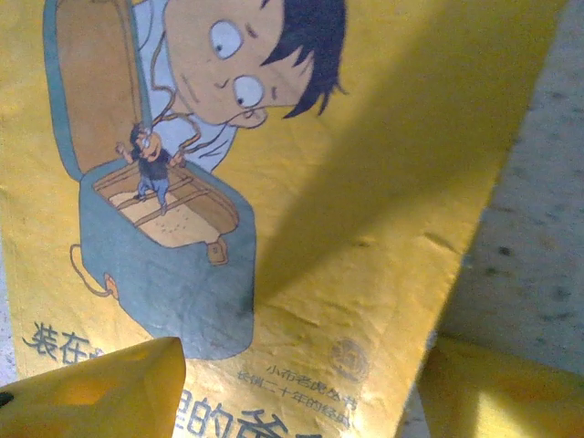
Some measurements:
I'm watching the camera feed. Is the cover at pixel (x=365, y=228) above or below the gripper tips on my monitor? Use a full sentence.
The cover at pixel (x=365, y=228) appears above the gripper tips in the photo.
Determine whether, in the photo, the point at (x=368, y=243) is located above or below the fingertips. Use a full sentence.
In the photo, the point at (x=368, y=243) is above the fingertips.
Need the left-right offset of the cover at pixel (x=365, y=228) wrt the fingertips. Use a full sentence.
The side-to-side move that centers the gripper on the cover at pixel (x=365, y=228) is 1.4 cm right.
